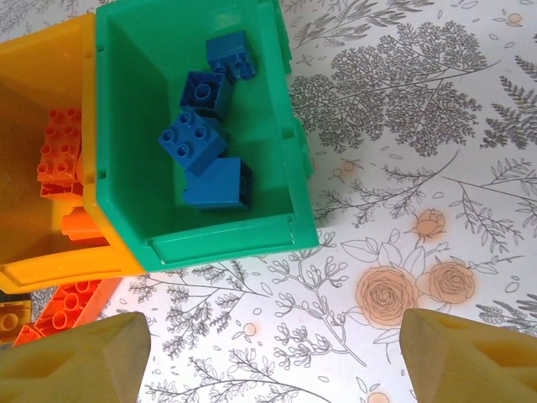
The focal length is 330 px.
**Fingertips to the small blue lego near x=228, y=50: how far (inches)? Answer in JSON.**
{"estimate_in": 8.3}

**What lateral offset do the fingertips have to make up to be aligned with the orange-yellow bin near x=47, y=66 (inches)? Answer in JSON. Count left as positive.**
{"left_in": 6.8}

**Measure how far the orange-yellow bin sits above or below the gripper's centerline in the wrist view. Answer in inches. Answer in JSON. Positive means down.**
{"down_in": -2.4}

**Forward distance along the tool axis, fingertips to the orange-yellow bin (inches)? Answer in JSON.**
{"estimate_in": 8.0}

